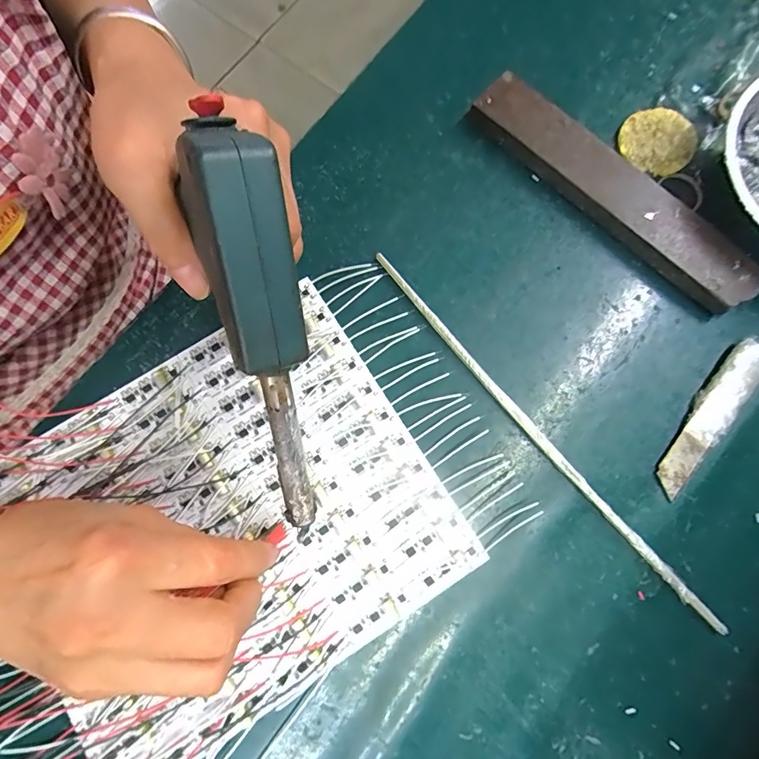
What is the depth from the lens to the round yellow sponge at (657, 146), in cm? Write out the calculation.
Opposite edges: (616, 141), (698, 141)
Actual span across the line of sight ≈ 5.3 cm
Span in pixels = 698 − 616 = 82 px
Focal length ≈ 430 px
Distance = focal length × actual span / span in pixels = 430 × 5.3 / 82 = 27.8 cm
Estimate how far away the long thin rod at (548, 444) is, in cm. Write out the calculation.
Opposite edges: (376, 261), (722, 635)
Actual span across the line of sight ≈ 29.1 cm
Span in pixels = √((722 − 376)² + (635 − 261)²) = 510 px
Distance = focal length × actual span / span in pixels = 430 × 29.1 / 510 = 24.5 cm
